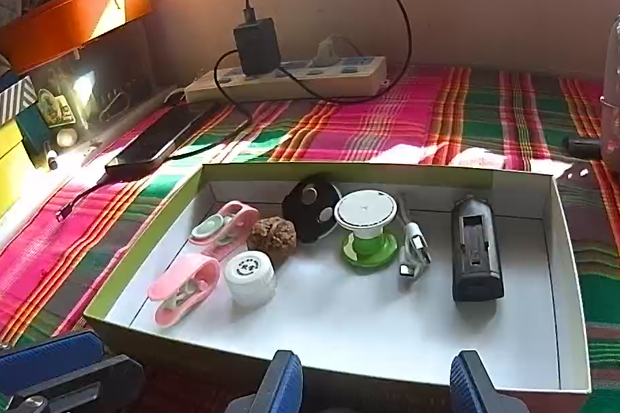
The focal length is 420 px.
Input: If I tell someone standing where the camera is to look right of the brown walnut to find the USB plug, is that correct advice?
[a] no [b] yes
Output: [b]
Input: I want a half-size crop that includes the black case at column 474, row 250. Which half do I discard, left or right?
[a] right [b] left
Output: [b]
Input: If this image were projected onto a thin screen and watched from behind the screen, would the brown walnut appear to the left or right of the green-and-white spool?
[a] left [b] right
Output: [b]
Input: If we want the USB plug and the white cap at column 251, row 275 less likely to touch, which way should the USB plug be nudged sideways in the picture, left or right?
[a] right [b] left
Output: [a]
Input: If the white cap at column 251, row 275 were shoved sideways into the green-and-white spool, which side of the white cap at column 251, row 275 would take the hit, left or right, as the camera sees it?
[a] left [b] right
Output: [b]
